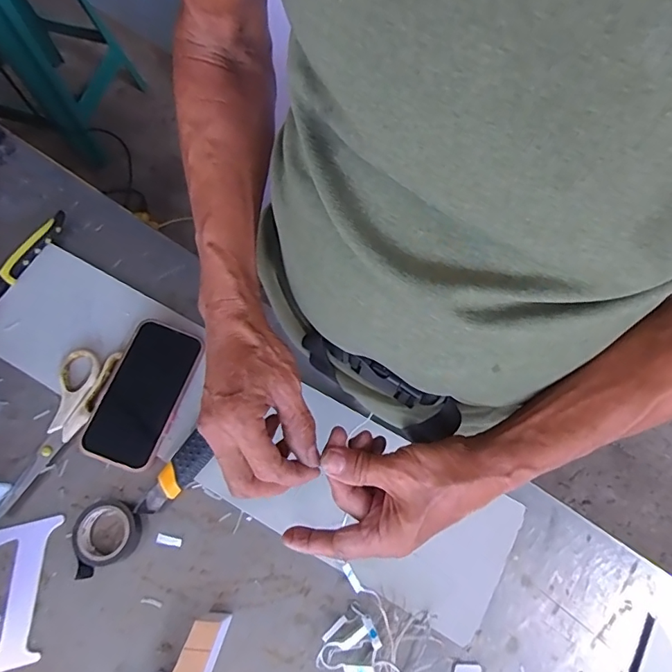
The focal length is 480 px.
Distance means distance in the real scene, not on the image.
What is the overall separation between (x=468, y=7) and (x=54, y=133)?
1.737m

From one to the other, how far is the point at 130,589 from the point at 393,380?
33.4cm

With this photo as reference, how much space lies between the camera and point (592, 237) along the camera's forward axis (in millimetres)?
237

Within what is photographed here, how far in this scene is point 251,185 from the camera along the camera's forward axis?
38.5 cm

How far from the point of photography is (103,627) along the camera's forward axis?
0.447m

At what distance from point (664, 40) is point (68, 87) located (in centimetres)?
187.4

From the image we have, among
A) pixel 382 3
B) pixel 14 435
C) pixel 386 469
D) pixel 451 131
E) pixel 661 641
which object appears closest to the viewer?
pixel 382 3

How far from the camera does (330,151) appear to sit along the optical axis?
299 mm

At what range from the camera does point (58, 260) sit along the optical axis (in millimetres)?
567

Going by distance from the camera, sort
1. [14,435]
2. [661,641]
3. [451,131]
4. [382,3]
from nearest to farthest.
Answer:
[382,3], [451,131], [661,641], [14,435]

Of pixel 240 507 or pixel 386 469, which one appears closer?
pixel 386 469

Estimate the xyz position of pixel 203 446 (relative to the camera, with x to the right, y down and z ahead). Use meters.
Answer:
(-0.132, 0.110, 0.478)

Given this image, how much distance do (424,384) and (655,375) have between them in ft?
0.497

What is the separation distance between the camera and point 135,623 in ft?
1.466

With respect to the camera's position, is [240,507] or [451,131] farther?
[240,507]

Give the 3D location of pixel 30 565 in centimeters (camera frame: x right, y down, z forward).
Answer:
(-29.2, 22.0, 46.1)

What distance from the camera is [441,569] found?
17.65 inches

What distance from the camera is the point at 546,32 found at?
0.168m

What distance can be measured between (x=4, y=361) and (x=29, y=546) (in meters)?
0.200

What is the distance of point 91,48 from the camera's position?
5.463 ft

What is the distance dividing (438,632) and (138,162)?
151.1 cm

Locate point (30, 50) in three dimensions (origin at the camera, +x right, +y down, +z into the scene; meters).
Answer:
(-0.909, -0.852, 1.436)

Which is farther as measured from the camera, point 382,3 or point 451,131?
point 451,131
